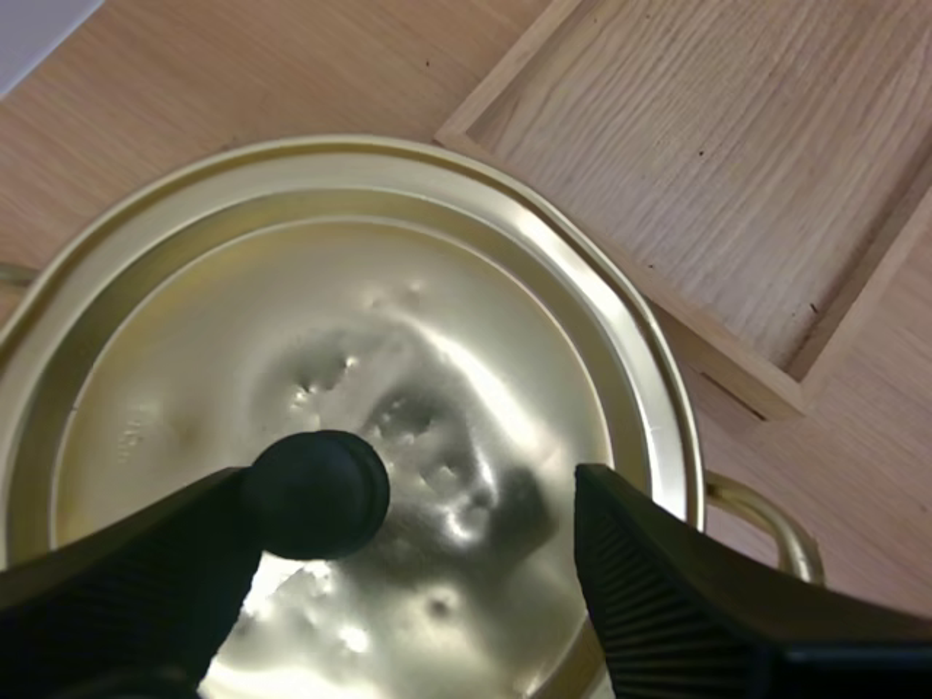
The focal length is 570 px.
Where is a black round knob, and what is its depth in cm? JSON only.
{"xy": [319, 495], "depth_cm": 10.4}
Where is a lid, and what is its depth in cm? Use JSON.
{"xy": [437, 321], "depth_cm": 13.9}
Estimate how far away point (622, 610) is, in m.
0.089
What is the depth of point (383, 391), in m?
0.133
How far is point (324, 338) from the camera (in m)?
0.136
